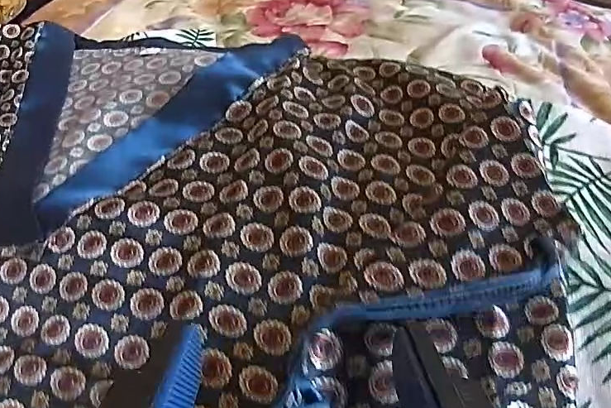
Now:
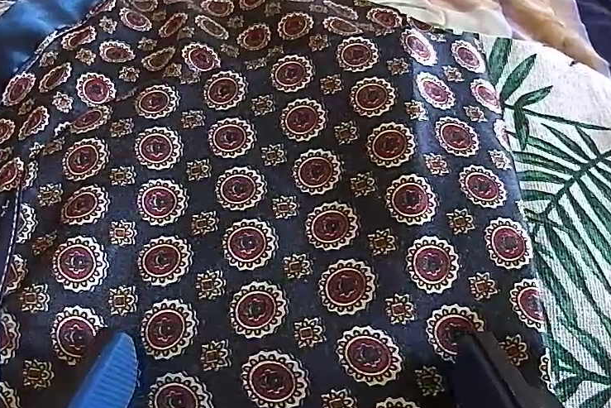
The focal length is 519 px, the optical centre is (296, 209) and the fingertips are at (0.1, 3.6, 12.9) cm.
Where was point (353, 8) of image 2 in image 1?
[451, 79]
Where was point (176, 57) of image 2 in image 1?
[346, 102]
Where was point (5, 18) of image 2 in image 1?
[221, 64]
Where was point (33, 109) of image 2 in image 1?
[255, 124]
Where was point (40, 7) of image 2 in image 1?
[242, 59]
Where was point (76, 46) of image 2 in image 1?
[277, 88]
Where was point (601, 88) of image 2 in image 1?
out of view
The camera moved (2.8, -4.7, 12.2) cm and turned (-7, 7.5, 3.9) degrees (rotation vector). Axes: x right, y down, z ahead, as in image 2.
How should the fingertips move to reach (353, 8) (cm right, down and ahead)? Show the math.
In image 1: (451, 79)
Lens distortion: too large to triangulate
Estimated depth ≈ 20.4 cm
Right of the camera ≈ 2.4 cm
Down from the camera ≈ -8.4 cm
From the fingertips = (right, down, depth) − fingertips = (2.4, -8.4, 20.4) − (0.1, 3.6, 12.9) = (2.3, -12.0, 7.5) cm
Between the fingers? no
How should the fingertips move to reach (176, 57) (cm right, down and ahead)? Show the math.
In image 1: (346, 102)
Lens distortion: too large to triangulate
Estimated depth ≈ 18.5 cm
Right of the camera ≈ -4.5 cm
Down from the camera ≈ -5.7 cm
From the fingertips = (right, down, depth) − fingertips = (-4.5, -5.7, 18.5) − (0.1, 3.6, 12.9) = (-4.6, -9.3, 5.6) cm
Between the fingers? no
